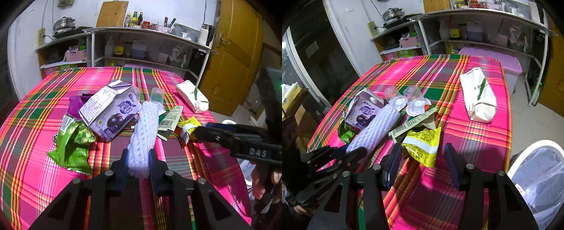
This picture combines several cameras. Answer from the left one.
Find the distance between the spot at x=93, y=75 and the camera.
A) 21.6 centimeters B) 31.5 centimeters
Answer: B
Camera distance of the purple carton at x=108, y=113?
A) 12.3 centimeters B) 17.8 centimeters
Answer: A
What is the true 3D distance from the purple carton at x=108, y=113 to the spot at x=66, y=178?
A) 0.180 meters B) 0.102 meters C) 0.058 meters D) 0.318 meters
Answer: B
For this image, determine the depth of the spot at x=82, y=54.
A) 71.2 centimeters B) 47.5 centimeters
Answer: A
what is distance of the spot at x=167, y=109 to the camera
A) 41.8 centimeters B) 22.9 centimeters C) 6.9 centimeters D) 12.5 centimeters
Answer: B
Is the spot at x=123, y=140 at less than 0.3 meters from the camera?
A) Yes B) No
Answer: A
